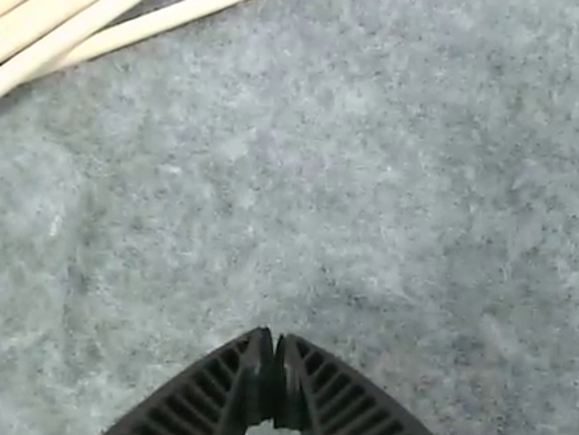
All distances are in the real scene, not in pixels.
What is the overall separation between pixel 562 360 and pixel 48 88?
164mm

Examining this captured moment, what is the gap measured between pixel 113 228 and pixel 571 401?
134mm

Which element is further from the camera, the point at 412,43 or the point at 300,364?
the point at 412,43

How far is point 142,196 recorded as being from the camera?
16.9 centimetres

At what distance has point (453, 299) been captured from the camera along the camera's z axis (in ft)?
0.54

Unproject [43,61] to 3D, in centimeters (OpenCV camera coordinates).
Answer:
(-6.9, -4.4, 17.4)

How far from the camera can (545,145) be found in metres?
0.18

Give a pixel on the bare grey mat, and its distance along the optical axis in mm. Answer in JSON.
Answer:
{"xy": [518, 200], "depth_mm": 175}

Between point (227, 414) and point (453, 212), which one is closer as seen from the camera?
point (227, 414)

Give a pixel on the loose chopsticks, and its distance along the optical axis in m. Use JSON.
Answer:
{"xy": [81, 9], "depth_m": 0.180}

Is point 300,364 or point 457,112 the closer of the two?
point 300,364

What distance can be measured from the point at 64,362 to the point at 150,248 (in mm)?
37

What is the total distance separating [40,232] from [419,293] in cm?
10.5

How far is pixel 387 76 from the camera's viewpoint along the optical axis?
0.18 meters

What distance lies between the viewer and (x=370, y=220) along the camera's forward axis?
171 mm

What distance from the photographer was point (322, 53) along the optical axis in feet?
0.61

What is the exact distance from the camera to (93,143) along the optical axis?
173 mm

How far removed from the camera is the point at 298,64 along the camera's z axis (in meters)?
0.18

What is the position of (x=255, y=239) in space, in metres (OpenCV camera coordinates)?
(-0.010, 0.006, 0.168)
